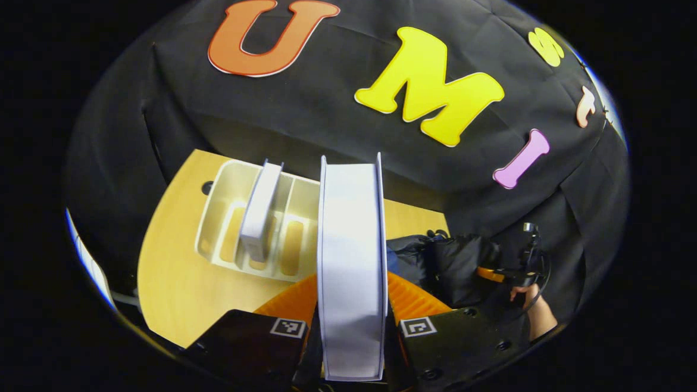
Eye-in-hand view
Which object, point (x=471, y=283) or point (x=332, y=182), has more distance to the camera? point (x=471, y=283)
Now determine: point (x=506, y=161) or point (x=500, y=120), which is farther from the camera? point (x=506, y=161)
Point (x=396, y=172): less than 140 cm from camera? yep
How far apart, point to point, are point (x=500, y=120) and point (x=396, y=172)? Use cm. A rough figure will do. 41 cm
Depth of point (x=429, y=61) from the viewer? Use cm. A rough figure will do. 30 cm
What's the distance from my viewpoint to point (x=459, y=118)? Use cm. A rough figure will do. 42 cm
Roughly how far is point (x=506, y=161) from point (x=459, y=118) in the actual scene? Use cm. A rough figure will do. 26 cm
